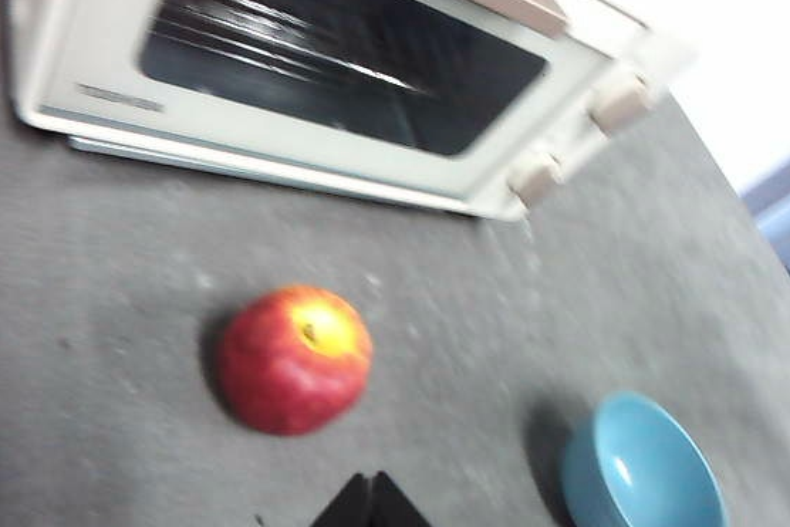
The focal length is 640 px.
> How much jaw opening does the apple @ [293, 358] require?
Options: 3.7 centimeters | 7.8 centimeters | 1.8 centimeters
7.8 centimeters
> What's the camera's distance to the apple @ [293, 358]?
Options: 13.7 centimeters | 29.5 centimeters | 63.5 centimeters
29.5 centimeters
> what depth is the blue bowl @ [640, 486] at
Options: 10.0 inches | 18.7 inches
18.7 inches
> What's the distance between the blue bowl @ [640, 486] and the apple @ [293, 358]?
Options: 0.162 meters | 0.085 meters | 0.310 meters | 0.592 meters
0.310 meters
